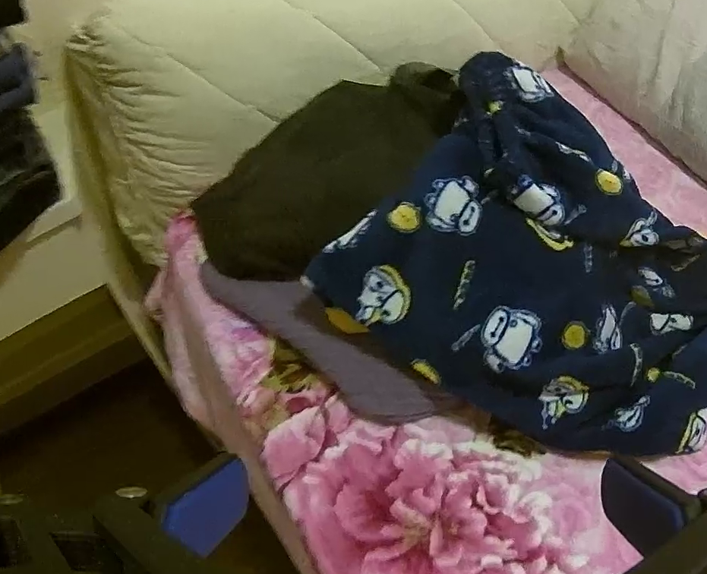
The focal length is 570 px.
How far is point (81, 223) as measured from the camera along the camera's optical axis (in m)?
0.670

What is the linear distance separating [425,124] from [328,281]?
0.690 feet

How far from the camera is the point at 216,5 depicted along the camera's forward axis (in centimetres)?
73.6

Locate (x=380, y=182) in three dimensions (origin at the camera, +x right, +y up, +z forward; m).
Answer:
(0.025, 0.105, 0.568)

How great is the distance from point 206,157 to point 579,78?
0.625m

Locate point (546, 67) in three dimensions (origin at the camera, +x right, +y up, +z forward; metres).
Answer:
(0.321, 0.389, 0.897)

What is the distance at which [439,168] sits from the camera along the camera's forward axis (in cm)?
48.4

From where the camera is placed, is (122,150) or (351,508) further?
(122,150)

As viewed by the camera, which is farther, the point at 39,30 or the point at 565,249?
the point at 39,30

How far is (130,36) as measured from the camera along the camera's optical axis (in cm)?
73.4

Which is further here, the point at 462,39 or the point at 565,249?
the point at 462,39

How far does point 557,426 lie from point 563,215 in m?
0.180

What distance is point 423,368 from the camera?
480 mm

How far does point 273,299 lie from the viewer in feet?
1.982

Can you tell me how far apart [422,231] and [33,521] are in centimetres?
42.5

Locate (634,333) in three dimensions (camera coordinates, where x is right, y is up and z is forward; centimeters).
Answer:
(25.6, -4.0, 47.6)

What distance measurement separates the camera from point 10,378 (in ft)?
3.540

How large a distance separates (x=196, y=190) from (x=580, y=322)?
2.023 feet

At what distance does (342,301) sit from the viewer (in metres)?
0.505

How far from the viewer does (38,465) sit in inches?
46.67

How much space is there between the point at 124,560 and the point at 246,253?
0.562m
